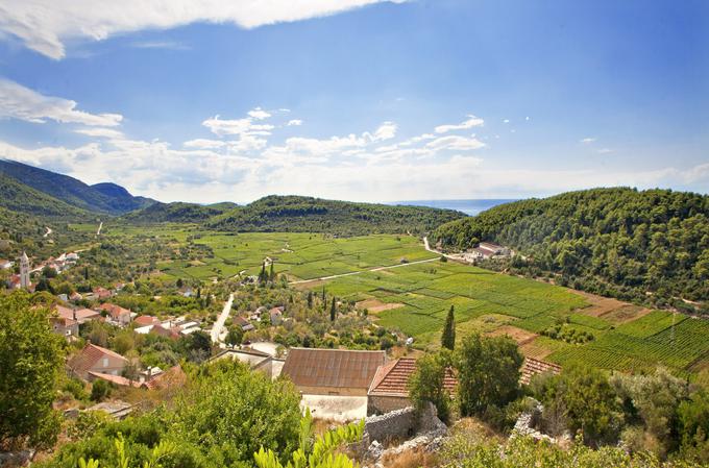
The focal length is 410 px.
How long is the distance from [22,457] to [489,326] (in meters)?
47.1

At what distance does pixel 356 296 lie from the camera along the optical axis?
216 ft

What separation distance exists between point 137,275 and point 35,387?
241 ft

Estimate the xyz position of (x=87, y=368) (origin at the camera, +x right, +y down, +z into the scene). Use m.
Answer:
(-16.42, 8.26, 25.00)

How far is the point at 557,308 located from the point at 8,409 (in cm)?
6128

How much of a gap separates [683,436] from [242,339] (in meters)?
37.4

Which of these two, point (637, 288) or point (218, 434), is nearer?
point (218, 434)

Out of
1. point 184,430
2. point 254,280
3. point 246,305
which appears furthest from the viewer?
point 254,280

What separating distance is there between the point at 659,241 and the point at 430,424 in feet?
248

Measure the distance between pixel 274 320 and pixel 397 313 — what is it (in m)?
16.9

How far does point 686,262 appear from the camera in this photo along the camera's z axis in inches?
2613

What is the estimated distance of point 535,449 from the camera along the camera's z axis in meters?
8.67

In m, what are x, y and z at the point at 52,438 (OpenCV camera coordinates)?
(-8.90, 6.02, 12.00)

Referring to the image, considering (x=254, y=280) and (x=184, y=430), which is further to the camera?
(x=254, y=280)

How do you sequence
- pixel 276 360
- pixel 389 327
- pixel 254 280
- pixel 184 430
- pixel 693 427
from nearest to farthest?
pixel 184 430 < pixel 693 427 < pixel 276 360 < pixel 389 327 < pixel 254 280

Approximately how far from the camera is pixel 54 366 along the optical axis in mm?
12938

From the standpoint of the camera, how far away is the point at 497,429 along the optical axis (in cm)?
1622

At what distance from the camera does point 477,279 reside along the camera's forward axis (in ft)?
248

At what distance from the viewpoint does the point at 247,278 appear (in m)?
78.6

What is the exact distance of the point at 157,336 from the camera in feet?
125

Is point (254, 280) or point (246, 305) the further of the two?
point (254, 280)

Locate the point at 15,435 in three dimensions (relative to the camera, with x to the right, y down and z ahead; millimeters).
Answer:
(-9501, 5633, 11398)

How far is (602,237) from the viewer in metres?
79.4
